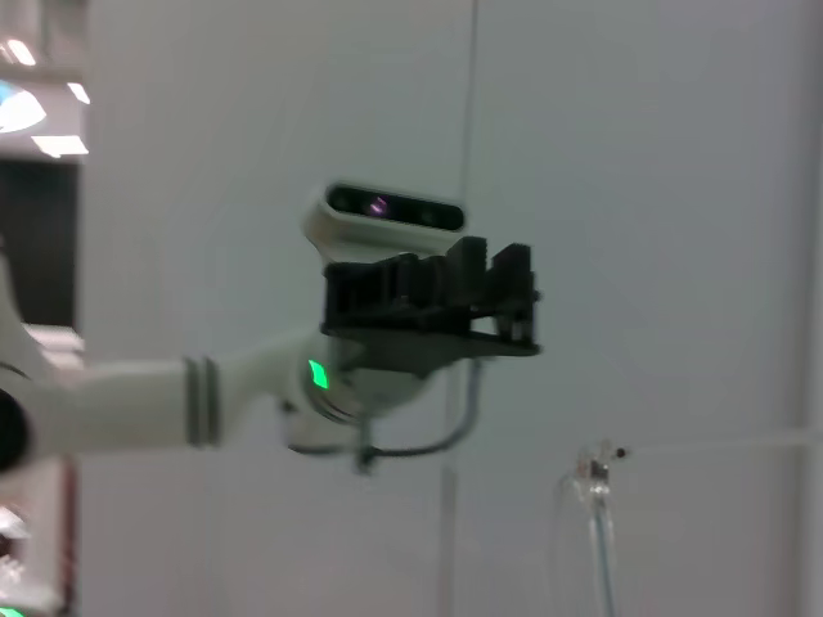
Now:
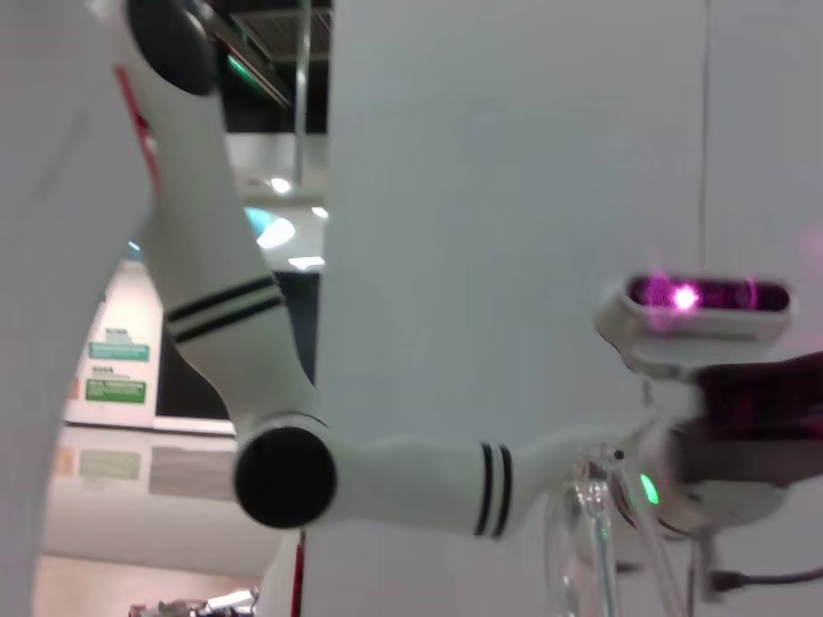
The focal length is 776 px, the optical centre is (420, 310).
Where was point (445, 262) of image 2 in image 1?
[220, 180]
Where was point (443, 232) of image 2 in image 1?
[217, 147]
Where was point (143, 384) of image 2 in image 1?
out of view
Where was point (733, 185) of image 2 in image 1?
[493, 124]
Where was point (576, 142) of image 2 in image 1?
[354, 66]
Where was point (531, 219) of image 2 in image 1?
[308, 141]
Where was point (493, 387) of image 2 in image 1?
[267, 307]
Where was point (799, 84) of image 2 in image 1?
[554, 32]
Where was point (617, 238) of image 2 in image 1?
[390, 166]
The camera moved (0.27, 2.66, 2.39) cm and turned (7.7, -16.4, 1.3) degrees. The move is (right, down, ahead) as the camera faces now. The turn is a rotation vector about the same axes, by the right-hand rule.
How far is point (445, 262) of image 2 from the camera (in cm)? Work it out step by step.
Same point in image 1: (220, 180)
Lens distortion: small
Corrected for the turn = (220, 180) rotated by (-7.7, 16.4, -1.3) degrees = (446, 290)
Parallax in y = 290 - 262 = 28 px
Pixels from centre = 290 - 310 = -20 px
Depth = (focal length * move down - pixels from centre * move ahead) / parallax = (776 * 2.66 - (-20) * 2.39) / 28 = (2064.16 - (-47.8)) / 28 = 2111.96 / 28 = 75.4 cm
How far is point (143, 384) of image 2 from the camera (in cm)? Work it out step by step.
Same point in image 1: out of view, so can't triangulate
Estimated depth: about 470.4 cm
